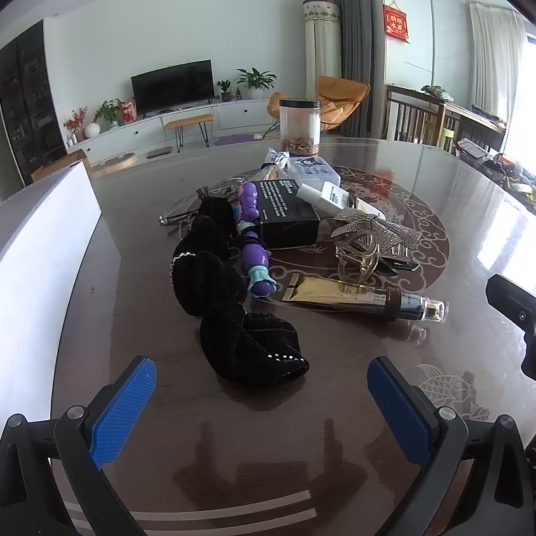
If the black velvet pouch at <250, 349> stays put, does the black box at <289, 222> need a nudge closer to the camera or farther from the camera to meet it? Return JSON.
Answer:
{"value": "closer"}
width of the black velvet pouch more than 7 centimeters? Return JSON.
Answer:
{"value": false}
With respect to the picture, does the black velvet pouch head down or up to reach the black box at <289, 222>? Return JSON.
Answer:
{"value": "up"}
